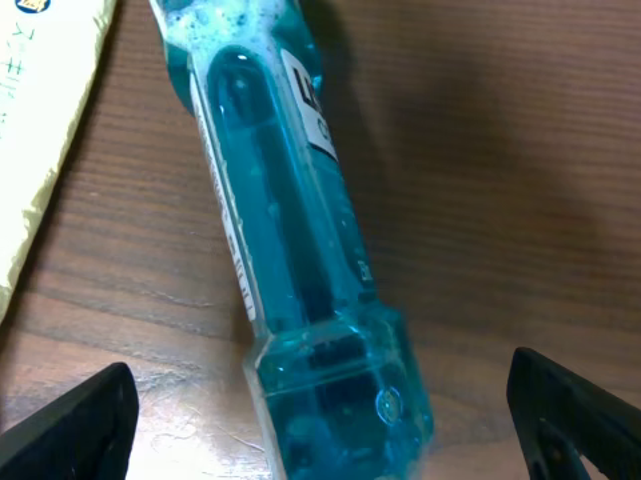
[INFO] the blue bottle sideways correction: right 0.2 inches
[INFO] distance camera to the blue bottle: 3.3 inches
